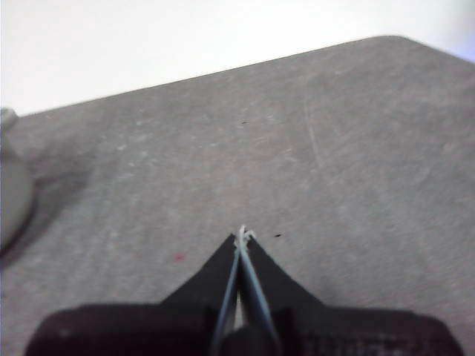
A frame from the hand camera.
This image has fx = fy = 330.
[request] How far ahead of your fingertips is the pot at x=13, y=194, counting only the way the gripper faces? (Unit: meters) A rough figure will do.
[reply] 0.20 m.
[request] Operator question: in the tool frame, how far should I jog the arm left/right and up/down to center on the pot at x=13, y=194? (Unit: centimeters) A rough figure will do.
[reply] Left 23 cm, down 7 cm.
